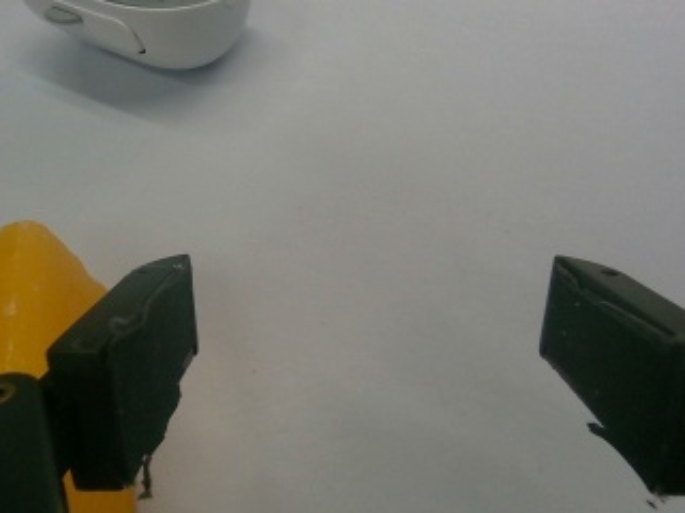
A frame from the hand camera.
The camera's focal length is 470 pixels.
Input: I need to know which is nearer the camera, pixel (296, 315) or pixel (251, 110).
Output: Pixel (296, 315)
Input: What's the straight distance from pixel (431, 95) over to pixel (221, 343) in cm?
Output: About 16.9 centimeters
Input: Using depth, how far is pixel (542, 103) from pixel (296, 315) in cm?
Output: About 17.1 centimeters
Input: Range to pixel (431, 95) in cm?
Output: About 25.1 centimeters
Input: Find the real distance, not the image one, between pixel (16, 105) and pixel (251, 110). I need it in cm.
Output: About 13.7 centimeters
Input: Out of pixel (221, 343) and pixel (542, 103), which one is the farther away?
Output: Pixel (542, 103)
